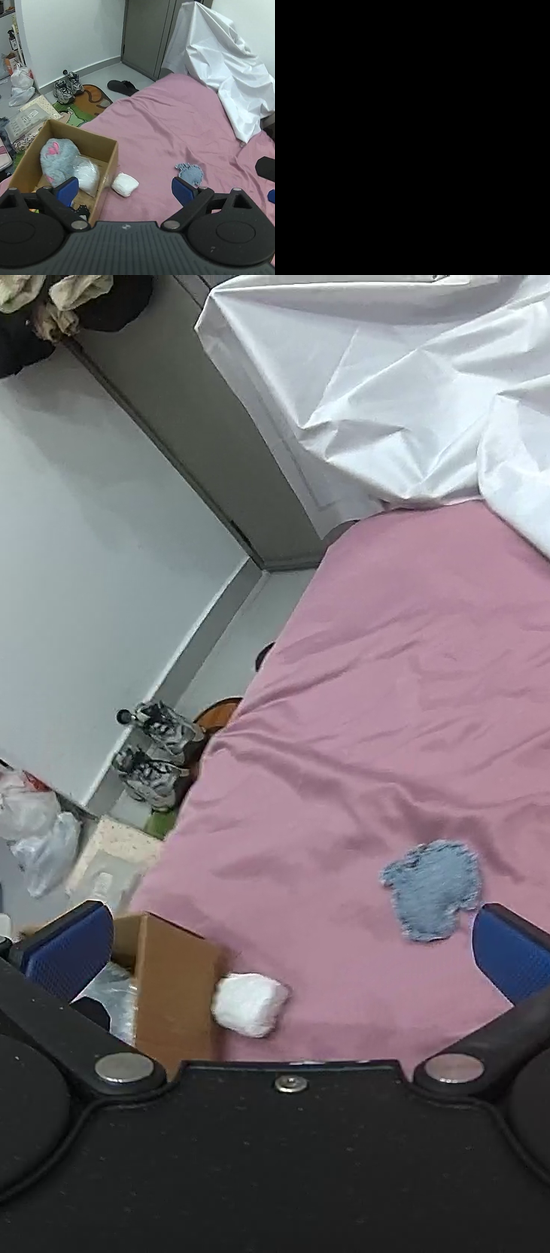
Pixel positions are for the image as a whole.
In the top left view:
Tell me how far into the scene the grey plush toy at column 57, row 160 sits, measured from the camera. Report lengths in cm.
25.1 cm.
How far away from the viewer does the bed at column 169, row 131 sit (cm)?
39.6 cm.
depth of the crumpled white sheet at column 225, row 70
Report lengths in cm.
59.8 cm.
How far is the bed at column 169, row 131 from the grey plush toy at column 57, row 160 (cm)?
27.2 cm.
In this picture, how far from the camera is point column 216, row 101 (cm)?
52.3 cm.
